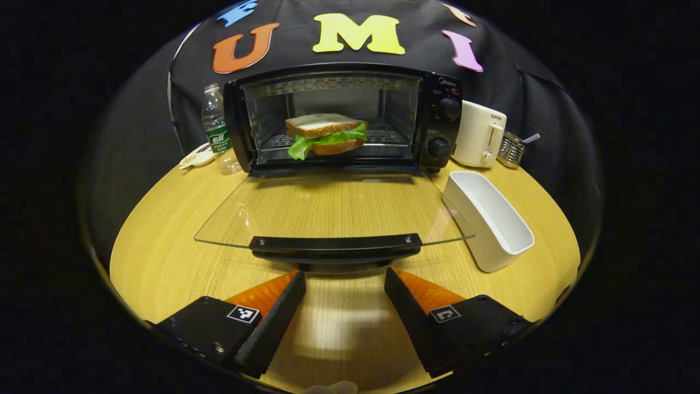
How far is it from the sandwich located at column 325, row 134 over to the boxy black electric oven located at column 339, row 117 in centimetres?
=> Close to 5.3 cm.
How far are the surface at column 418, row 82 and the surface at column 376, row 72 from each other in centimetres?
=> About 5.8 cm.
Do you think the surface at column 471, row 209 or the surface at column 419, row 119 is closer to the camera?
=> That's the surface at column 471, row 209.
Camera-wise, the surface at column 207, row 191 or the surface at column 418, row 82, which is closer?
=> Closer: the surface at column 418, row 82
